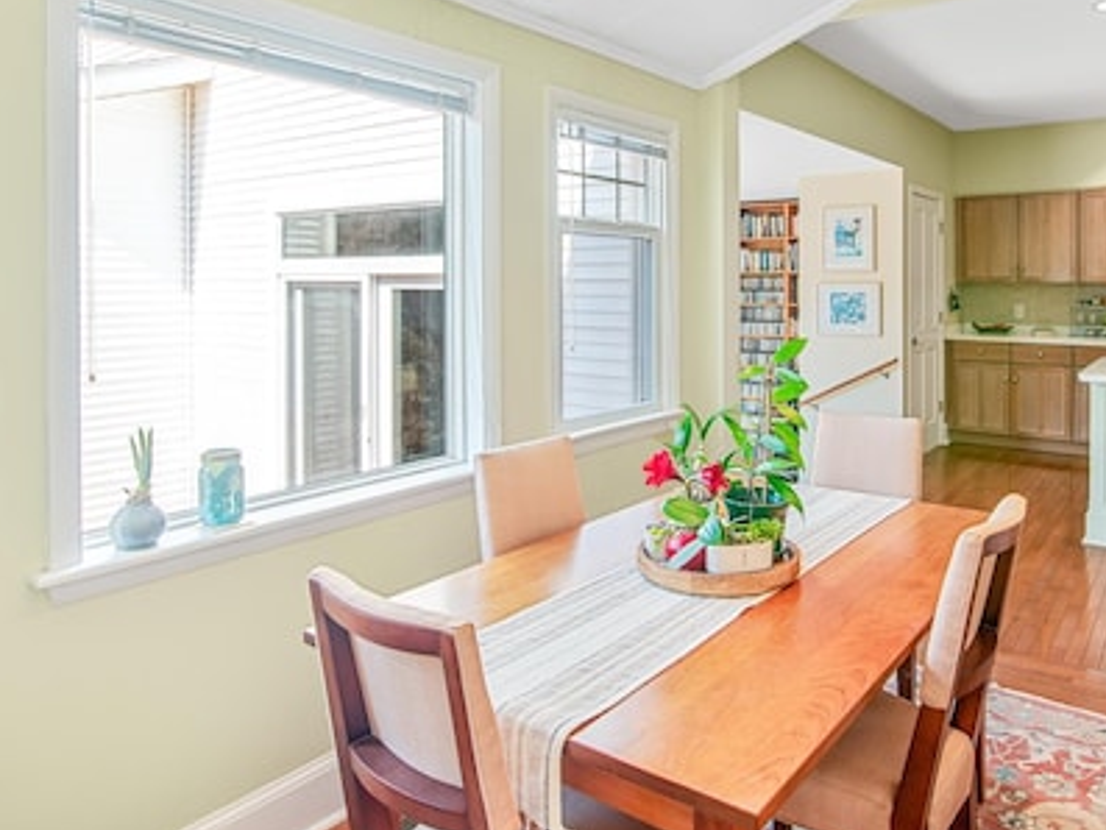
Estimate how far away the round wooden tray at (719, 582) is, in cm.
179.5
